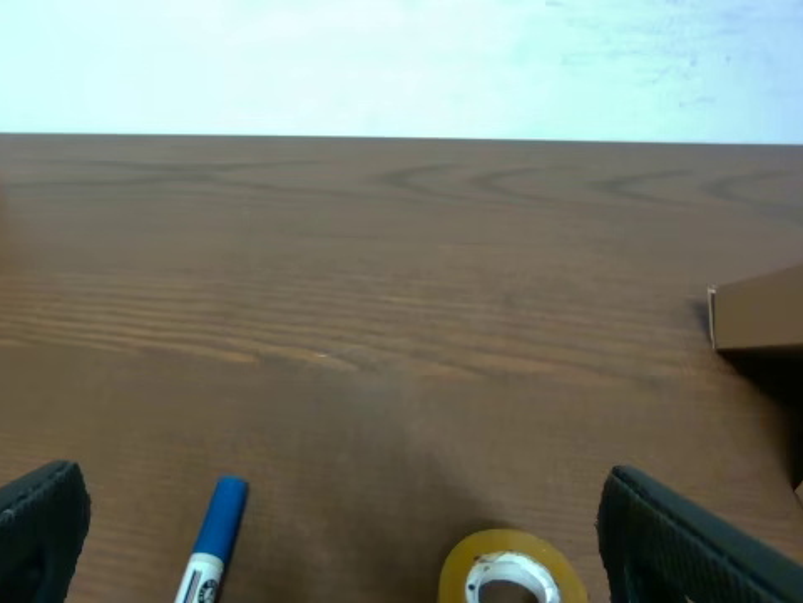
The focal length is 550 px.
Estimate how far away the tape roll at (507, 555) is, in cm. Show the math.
Physical size ~ 5.0 cm
Opposite edges: (444, 566), (571, 566)
Size in the image = 571 - 444 = 127 px
Distance = focal length * physical size / size in the image = 550 * 5.0 / 127 = 21.7 cm
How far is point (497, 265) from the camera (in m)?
0.401
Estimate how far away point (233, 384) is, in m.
0.320
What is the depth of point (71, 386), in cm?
32.5
